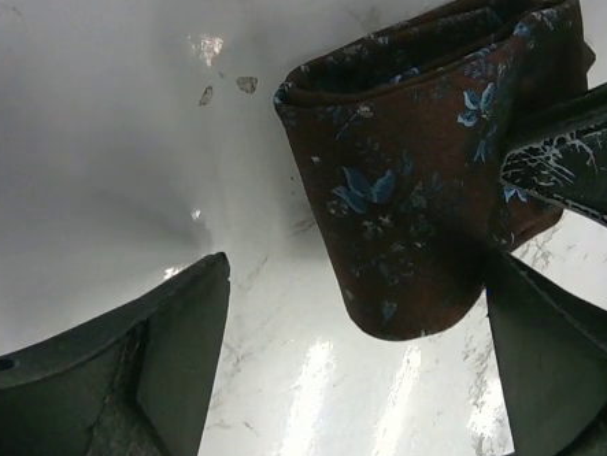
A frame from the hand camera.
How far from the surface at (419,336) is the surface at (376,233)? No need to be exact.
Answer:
4 cm
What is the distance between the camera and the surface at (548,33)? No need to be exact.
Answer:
14 cm
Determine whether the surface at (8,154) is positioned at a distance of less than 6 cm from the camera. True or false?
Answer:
False
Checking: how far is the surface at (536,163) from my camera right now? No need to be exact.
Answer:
14 cm
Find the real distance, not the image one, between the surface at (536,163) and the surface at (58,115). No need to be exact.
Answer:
12 cm
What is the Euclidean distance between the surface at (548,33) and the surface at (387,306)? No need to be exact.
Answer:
9 cm
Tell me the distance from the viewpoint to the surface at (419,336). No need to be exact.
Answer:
15 cm
